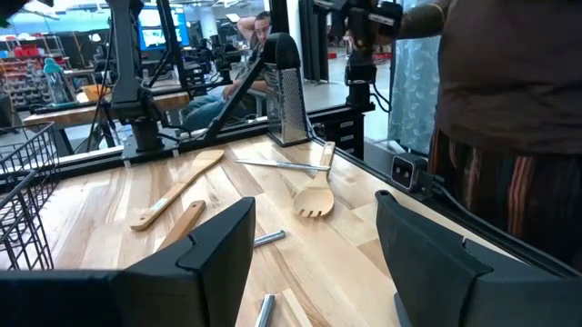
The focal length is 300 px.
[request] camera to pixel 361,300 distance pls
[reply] 11.2 in
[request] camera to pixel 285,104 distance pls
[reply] 26.7 in
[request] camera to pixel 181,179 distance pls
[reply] 23.2 in
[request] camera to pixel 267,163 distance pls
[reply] 24.2 in
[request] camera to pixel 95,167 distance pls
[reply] 26.5 in
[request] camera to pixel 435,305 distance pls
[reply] 2.9 in
